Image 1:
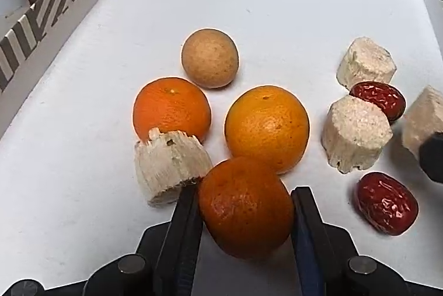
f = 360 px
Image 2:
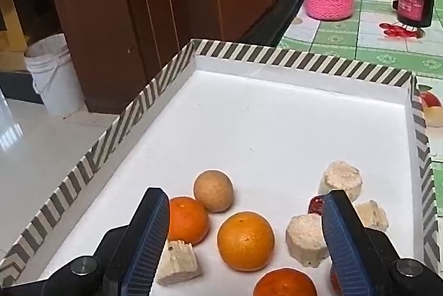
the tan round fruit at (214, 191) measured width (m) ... 0.026
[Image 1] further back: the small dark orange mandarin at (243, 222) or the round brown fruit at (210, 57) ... round brown fruit
